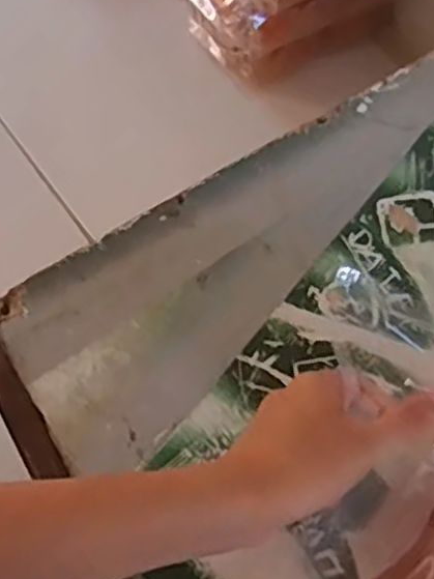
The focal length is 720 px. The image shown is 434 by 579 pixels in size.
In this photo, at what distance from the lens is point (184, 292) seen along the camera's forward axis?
1.451 feet

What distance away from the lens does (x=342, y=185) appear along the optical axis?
1.537 ft

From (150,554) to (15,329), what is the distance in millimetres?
187

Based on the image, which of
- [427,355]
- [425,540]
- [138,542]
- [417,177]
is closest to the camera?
[138,542]

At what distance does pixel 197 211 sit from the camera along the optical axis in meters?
0.46

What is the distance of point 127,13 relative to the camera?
0.88 m

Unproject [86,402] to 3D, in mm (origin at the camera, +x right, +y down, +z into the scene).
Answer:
(-75, 63, 419)

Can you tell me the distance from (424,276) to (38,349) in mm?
235

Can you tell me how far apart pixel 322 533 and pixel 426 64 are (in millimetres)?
316

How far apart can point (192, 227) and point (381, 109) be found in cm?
15.6

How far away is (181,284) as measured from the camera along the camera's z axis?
0.44 meters

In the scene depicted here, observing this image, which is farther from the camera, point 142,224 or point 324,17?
point 324,17

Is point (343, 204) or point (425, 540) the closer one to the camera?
point (425, 540)

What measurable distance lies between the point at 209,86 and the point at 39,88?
0.743 ft

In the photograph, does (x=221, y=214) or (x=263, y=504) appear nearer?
(x=263, y=504)

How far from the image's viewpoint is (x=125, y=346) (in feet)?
1.42

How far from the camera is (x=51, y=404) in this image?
419 mm

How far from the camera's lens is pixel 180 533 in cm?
29.5

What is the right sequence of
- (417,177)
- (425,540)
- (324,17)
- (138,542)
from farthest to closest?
(324,17) → (417,177) → (425,540) → (138,542)

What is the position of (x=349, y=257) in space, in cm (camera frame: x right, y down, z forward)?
(8.1, -2.0, 45.1)

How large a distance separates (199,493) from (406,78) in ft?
1.10

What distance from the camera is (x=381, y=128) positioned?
0.48 m

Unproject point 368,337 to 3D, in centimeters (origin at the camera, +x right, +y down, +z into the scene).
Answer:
(8.7, 2.7, 43.2)
